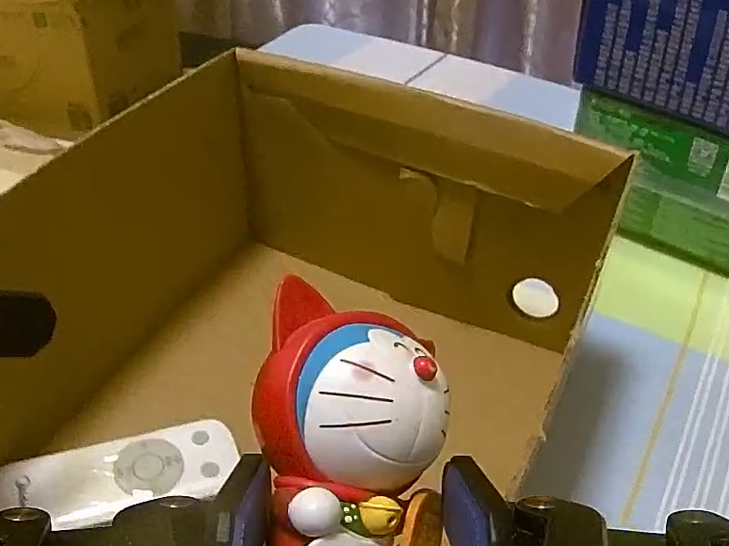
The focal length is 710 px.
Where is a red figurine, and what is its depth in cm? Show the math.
Location: (350, 393)
Edges: (260, 444), (438, 455)
Apparent size = sqrt((438 - 260)^2 + (455 - 444)^2) = 178 px
Real size: about 3.5 cm
Depth = focal length * real size / apparent size = 710 * 3.5 / 178 = 14.0 cm
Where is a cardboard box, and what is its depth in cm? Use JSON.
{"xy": [57, 10], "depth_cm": 97.6}
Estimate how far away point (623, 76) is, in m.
0.378
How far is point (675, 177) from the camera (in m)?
0.398
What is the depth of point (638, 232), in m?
0.436
